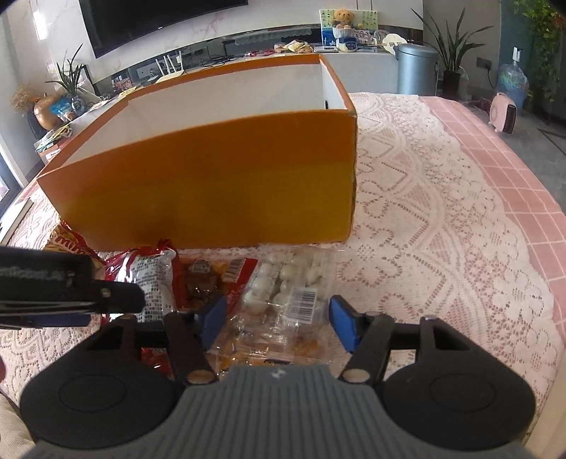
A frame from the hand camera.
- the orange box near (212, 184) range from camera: 7in
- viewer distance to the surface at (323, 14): 48in
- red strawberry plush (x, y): Not in frame
